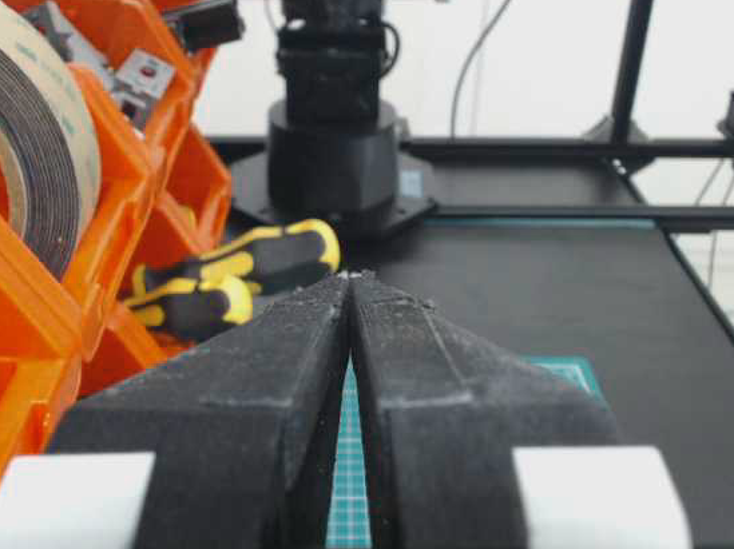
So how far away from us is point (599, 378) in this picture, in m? I'd estimate 0.118 m.
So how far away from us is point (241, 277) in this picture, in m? I'd estimate 0.392 m.
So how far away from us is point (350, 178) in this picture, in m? I'd estimate 0.771 m.
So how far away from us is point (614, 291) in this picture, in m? I'd estimate 0.720 m.
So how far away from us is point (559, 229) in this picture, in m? I'd estimate 0.812 m.
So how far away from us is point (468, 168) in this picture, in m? I'd estimate 0.927 m.
